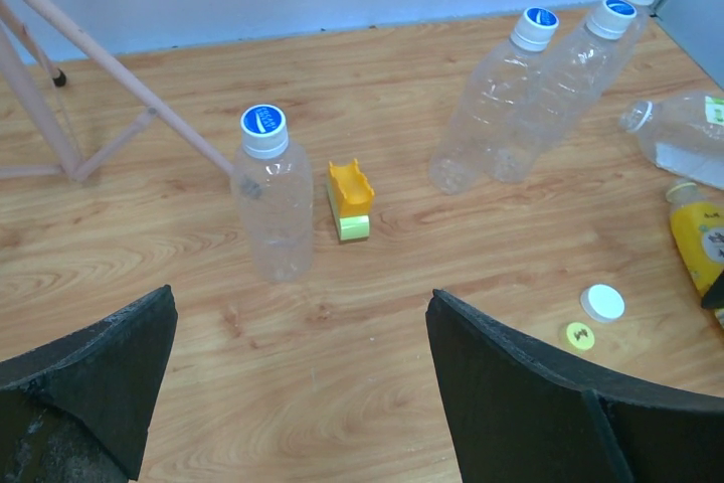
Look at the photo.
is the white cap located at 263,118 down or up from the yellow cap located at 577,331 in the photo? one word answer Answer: Up.
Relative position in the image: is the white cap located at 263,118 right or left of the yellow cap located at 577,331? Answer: Left.
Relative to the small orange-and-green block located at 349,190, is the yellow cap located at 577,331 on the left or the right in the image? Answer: Right.
